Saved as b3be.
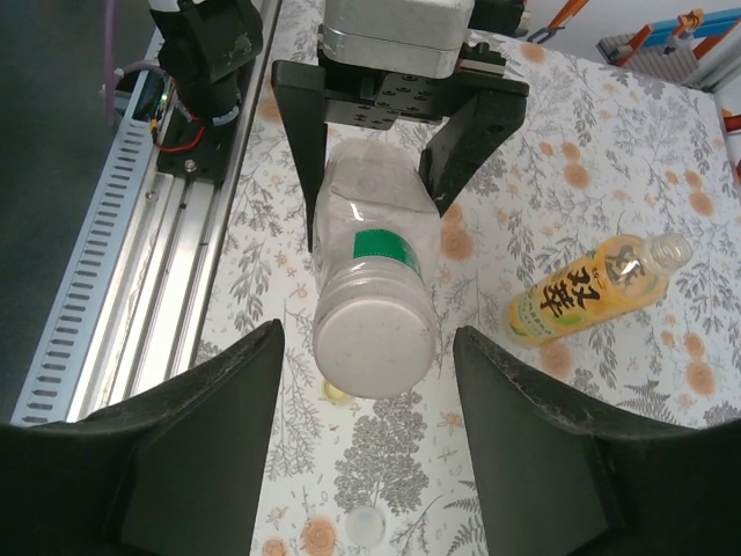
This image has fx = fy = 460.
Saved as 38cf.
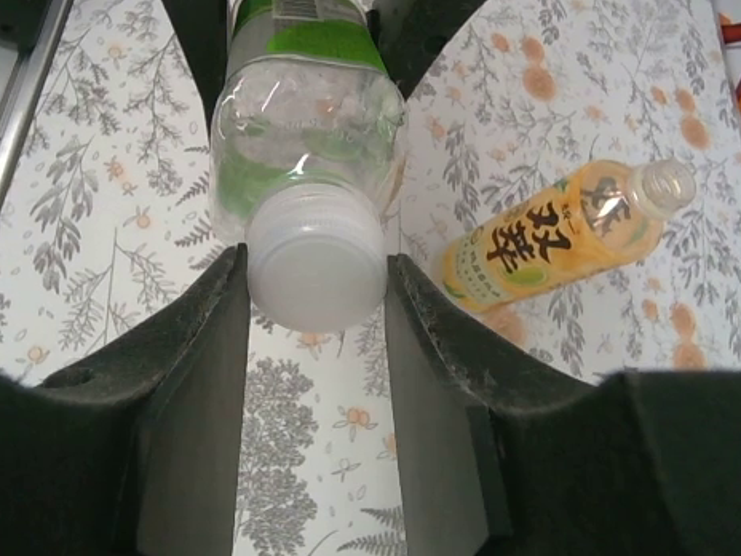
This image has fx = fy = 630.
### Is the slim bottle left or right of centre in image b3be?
right

